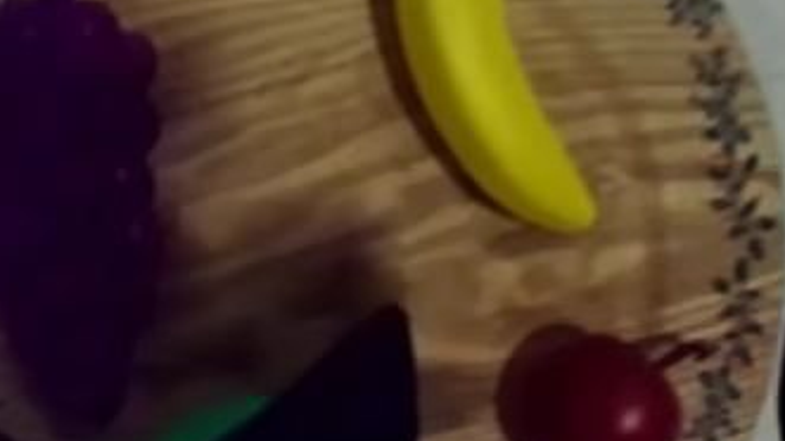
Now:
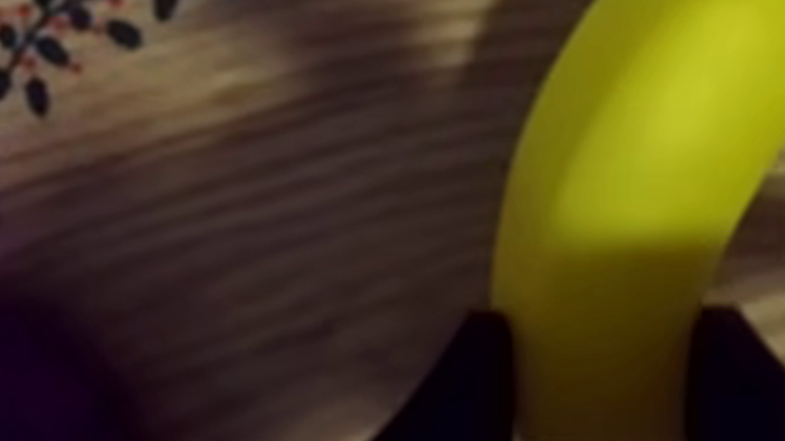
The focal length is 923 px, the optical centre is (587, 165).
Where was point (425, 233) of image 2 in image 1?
[370, 21]
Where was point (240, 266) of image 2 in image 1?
[251, 28]
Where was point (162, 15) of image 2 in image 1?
out of view
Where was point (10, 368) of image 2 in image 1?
[115, 25]
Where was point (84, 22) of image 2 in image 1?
out of view
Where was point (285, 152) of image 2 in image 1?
out of view
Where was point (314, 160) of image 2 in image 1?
out of view
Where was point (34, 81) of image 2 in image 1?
out of view
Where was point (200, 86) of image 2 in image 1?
out of view
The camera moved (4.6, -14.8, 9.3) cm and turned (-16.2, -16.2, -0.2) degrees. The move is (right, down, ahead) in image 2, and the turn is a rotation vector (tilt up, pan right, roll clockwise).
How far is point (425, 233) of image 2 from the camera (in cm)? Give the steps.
Match in image 1: (370, 21)
Lens distortion: small
With the camera's turn undone = (370, 21) rotated by (16.2, 16.2, 0.2) degrees = (630, -261)
Disparity in y = -261 − 233 = -494 px
Pixels from centre = -261 − 165 = -426 px
Depth = (focal length × move down − pixels from centre × move ahead) ÷ disparity = (923 × (-14.8) − (-426) × 9.3) ÷ (-494) = (-13660.4 − (-3961.8)) ÷ (-494) = -9698.6 ÷ (-494) = 19.6 cm
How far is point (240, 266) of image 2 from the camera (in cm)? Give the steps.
Match in image 1: (251, 28)
Lens distortion: too large to triangulate
Depth ≈ 18.7 cm
